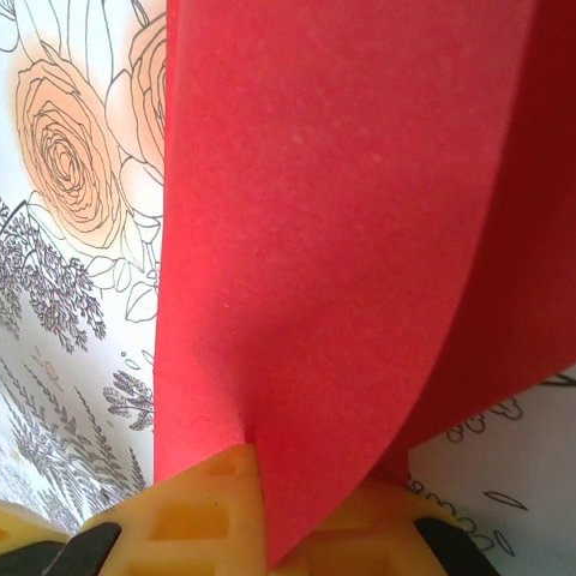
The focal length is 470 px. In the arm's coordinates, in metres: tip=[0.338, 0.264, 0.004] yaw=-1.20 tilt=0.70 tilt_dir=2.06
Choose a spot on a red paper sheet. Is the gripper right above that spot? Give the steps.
Red paper sheet: at (355, 216)
Spot straight below the gripper: (267, 466)
Offset right in the picture ~ 0.017 m
Offset up in the picture ~ 0.057 m
Picture right, in the arm's axes = (cos(yaw), sin(yaw)) = (cos(-1.20), sin(-1.20)) = (0.362, -0.932)
Picture up, in the arm's axes = (-sin(yaw), cos(yaw)) = (0.932, 0.362)
Move = offset right * picture right + offset up * picture up = 0.017 * (0.362, -0.932) + 0.057 * (0.932, 0.362) = (0.059, 0.005) m
New position = tip + move = (0.338, 0.264) + (0.059, 0.005) = (0.397, 0.269) m
Length of the move = sqrt(0.059**2 + 0.005**2) = 0.059 m
Lined up (within 0.02 m)? 0.059 >= 0.02, so no
